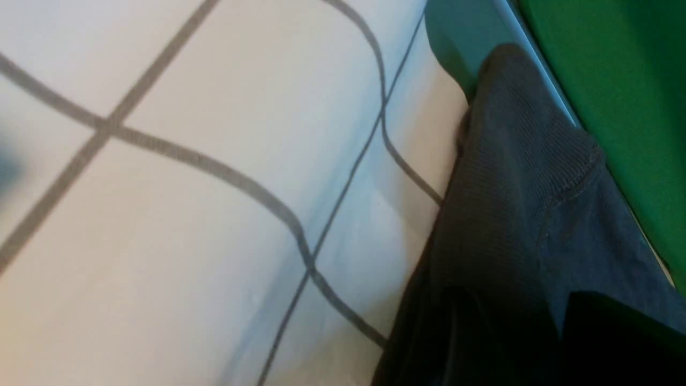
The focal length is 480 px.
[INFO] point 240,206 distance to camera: 8.4 cm
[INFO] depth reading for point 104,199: 7.2 cm
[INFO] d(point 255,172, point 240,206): 0.7 cm
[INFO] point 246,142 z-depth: 8.6 cm
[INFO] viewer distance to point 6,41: 6.7 cm
